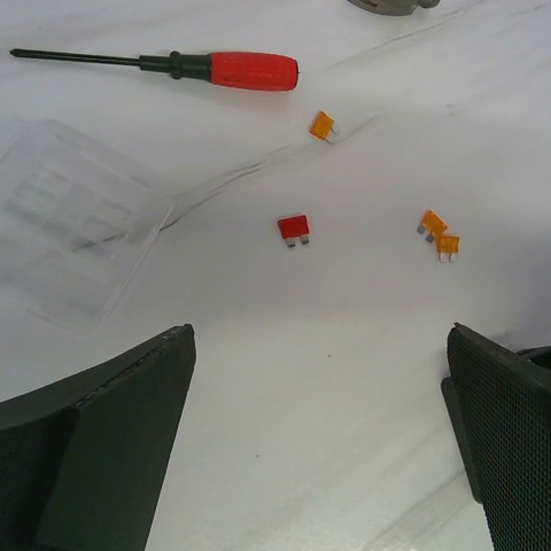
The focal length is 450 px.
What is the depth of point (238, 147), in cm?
28.9
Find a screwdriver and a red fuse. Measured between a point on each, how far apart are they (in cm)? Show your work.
Screwdriver: at (237, 69), depth ≈ 28.1 cm
Red fuse: at (293, 229), depth ≈ 28.6 cm
Offset across the image ≈ 10.6 cm
Depth offset = 28.6 - 28.1 = 0.5 cm
Straight-line distance = √(offset across the image² + depth offset²) = √(10.6² + 0.5²) = 10.6 cm
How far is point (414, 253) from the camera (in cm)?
31.8
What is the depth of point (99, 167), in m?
0.256
